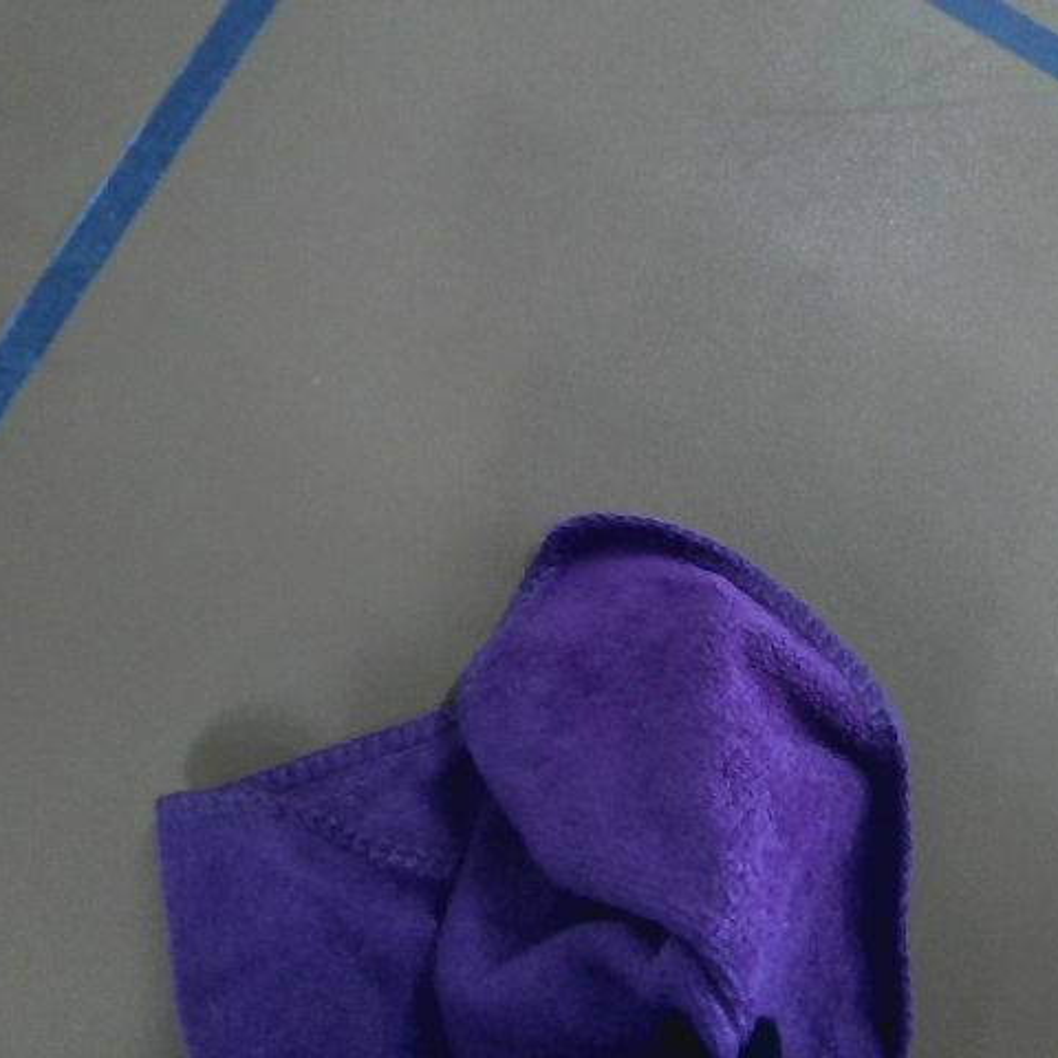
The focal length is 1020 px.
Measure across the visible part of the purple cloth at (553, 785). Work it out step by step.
Physical size ~ 14.5 cm
Edge pixels: (225, 785), (904, 785)
Apparent size = 904 - 225 = 679 px
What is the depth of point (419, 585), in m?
0.226
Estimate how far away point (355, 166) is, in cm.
23.2
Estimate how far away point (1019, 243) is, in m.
0.247
